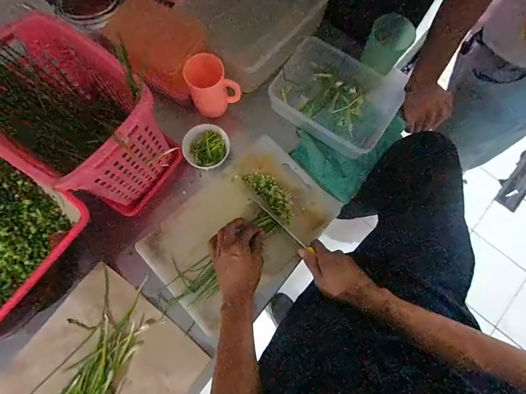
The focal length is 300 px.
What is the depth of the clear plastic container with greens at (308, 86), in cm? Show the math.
Opposite edges: (286, 61), (389, 125)
Real span ~ 25.7 cm
Apparent span = sqrt((389 - 286)**2 + (125 - 61)**2) = 121 px
Distance from the camera = focal length * real span / apparent span = 300 * 25.7 / 121 = 63.7 cm
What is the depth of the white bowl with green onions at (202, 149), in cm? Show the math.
Opposite edges: (181, 146), (229, 146)
Real span ~ 9.9 cm
Apparent span = 229 - 181 = 48 px
Distance from the camera = focal length * real span / apparent span = 300 * 9.9 / 48 = 61.9 cm
